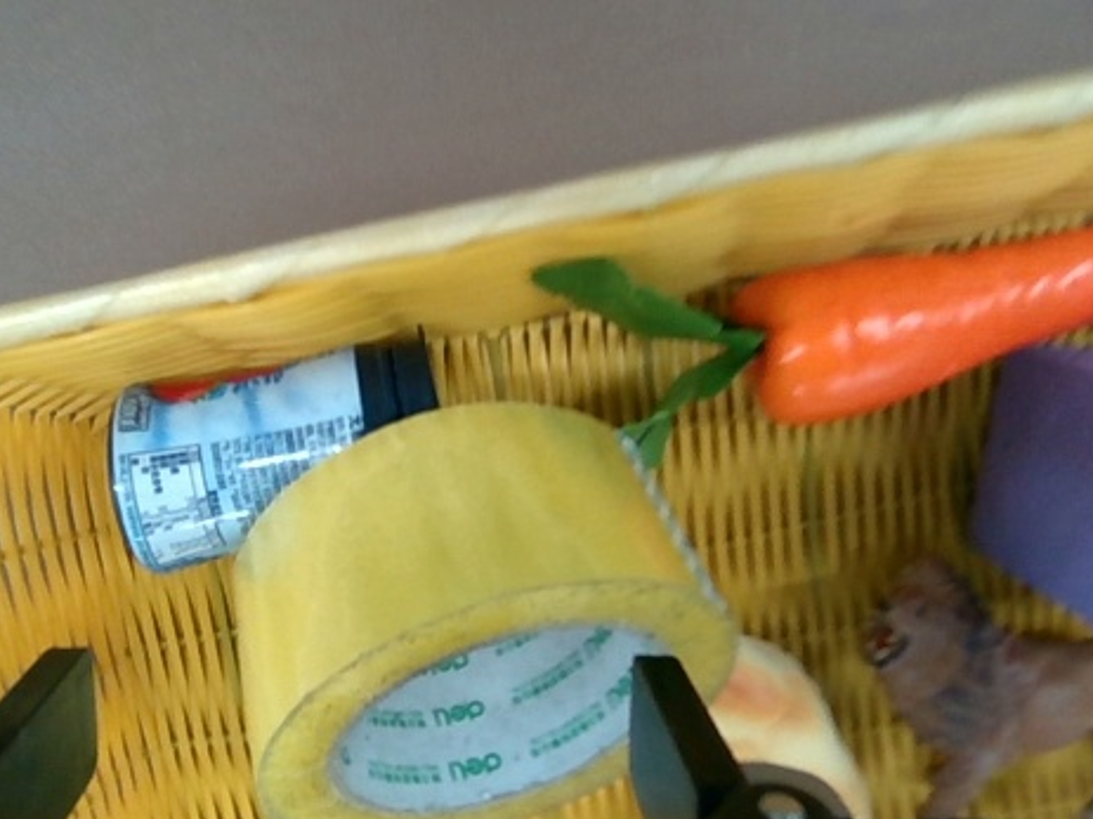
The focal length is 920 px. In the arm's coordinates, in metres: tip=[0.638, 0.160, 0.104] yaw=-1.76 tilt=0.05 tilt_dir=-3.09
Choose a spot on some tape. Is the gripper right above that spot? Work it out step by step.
Tape: at (454, 588)
Where the gripper would land: (372, 653)
Gap right in the picture ≈ 0.015 m
Gap up in the picture ≈ 0.011 m
Picture right, in the arm's axes = (cos(yaw), sin(yaw)) = (cos(-1.76), sin(-1.76)) = (-0.188, -0.982)
Picture up, in the arm's axes = (-sin(yaw), cos(yaw)) = (0.982, -0.188)
Move = gap right · picture right + gap up · picture up = 0.015 · (-0.188, -0.982) + 0.011 · (0.982, -0.188) = (0.008, -0.017) m
Target = tip + move = (0.638, 0.160) + (0.008, -0.017) = (0.646, 0.143) m
Distance to move = √(0.008² + (-0.017)²) = 0.019 m
Lined up (within 0.02 m)? 0.019 < 0.02, so yes
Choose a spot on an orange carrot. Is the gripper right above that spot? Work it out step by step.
Orange carrot: at (867, 329)
Where the gripper would land: (372, 653)
Gap right in the picture ≈ 0.118 m
Gap up in the picture ≈ 0.051 m
Picture right, in the arm's axes = (cos(yaw), sin(yaw)) = (cos(-1.76), sin(-1.76)) = (-0.188, -0.982)
Picture up, in the arm's axes = (-sin(yaw), cos(yaw)) = (0.982, -0.188)
Move = gap right · picture right + gap up · picture up = 0.118 · (-0.188, -0.982) + 0.051 · (0.982, -0.188) = (0.028, -0.125) m
Target = tip + move = (0.638, 0.160) + (0.028, -0.125) = (0.666, 0.035) m
Distance to move = √(0.028² + (-0.125)²) = 0.128 m
Lined up (within 0.02 m)? 0.128 ≥ 0.02, so no
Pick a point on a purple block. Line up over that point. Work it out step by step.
Purple block: at (1077, 494)
Where the gripper would land: (372, 653)
Gap right in the picture ≈ 0.177 m
Gap up in the picture ≈ 0.008 m
Picture right, in the arm's axes = (cos(yaw), sin(yaw)) = (cos(-1.76), sin(-1.76)) = (-0.188, -0.982)
Picture up, in the arm's axes = (-sin(yaw), cos(yaw)) = (0.982, -0.188)
Move = gap right · picture right + gap up · picture up = 0.177 · (-0.188, -0.982) + 0.008 · (0.982, -0.188) = (-0.025, -0.175) m
Target = tip + move = (0.638, 0.160) + (-0.025, -0.175) = (0.613, -0.015) m
Distance to move = √((-0.025)² + (-0.175)²) = 0.177 m
Already lined up (within 0.02 m)? 0.177 ≥ 0.02, so no
